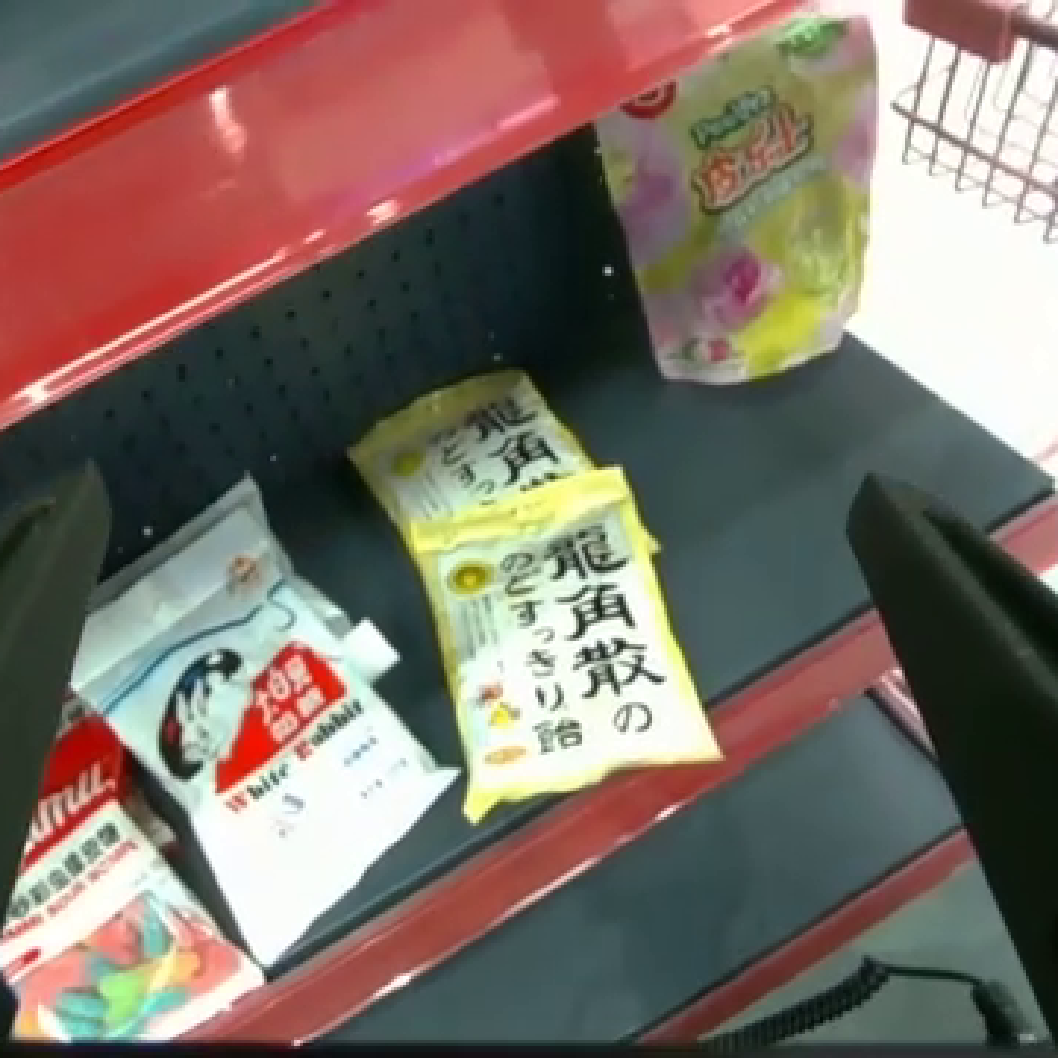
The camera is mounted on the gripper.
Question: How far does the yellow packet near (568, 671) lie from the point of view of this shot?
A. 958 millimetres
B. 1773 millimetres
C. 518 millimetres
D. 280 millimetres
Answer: C

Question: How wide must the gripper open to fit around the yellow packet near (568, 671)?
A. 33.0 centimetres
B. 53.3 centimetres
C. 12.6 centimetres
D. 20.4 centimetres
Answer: C

